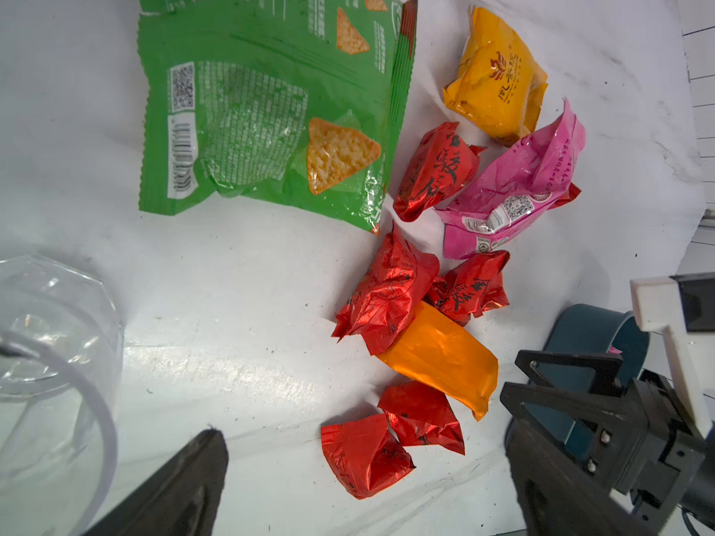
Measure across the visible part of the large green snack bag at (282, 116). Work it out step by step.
Physical span ≈ 13.4 cm
Edge pixels: (145, 116), (403, 116)
Span in the image = 403 - 145 = 258 px
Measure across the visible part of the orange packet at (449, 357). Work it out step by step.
Physical span ≈ 5.0 cm
Edge pixels: (430, 385), (467, 332)
Span in the image = √((467 - 430)² + (385 - 332)²) = 65 px
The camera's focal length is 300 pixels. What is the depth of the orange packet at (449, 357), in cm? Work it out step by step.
Depth = focal length · physical span / span in the image = 300 · 5.0 / 65 = 23.1 cm
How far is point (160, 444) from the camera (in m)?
0.181
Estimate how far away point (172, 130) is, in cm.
12.3
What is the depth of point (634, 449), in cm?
18.3
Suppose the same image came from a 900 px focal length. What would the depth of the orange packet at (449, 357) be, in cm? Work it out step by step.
Depth = focal length · physical span / span in the image = 900 · 5.0 / 65 = 69.2 cm
